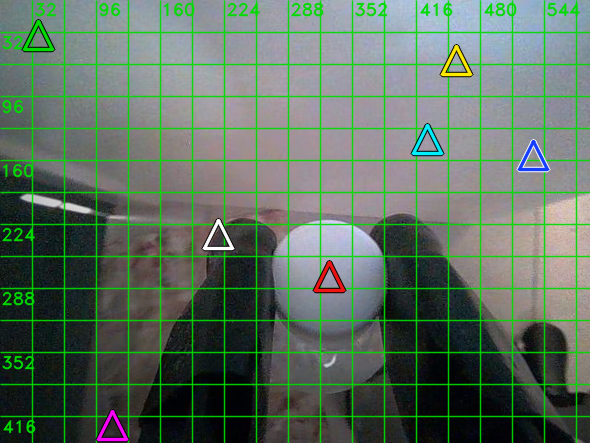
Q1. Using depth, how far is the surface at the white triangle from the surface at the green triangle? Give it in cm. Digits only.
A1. 12.3

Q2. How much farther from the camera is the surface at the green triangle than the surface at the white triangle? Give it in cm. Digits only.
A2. 5.5

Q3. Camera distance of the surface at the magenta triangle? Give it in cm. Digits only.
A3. 63.8

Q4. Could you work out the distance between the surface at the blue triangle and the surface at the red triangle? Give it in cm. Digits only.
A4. 21.6

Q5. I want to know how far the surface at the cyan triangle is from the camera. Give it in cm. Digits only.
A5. 22.4

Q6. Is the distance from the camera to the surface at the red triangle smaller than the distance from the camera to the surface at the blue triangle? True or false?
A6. True

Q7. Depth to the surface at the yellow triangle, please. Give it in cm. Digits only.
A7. 13.6

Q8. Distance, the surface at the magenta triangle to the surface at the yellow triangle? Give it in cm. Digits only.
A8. 75.0

